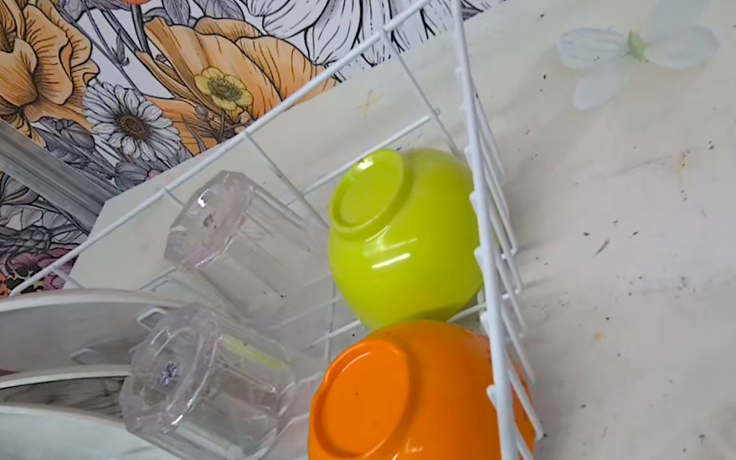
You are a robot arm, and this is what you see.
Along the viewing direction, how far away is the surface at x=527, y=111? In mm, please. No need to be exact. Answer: Looking through the camera, the surface at x=527, y=111 is about 399 millimeters away.
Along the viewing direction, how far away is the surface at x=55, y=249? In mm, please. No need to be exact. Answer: Looking through the camera, the surface at x=55, y=249 is about 889 millimeters away.
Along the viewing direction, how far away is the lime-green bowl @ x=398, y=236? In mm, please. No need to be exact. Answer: Looking through the camera, the lime-green bowl @ x=398, y=236 is about 298 millimeters away.
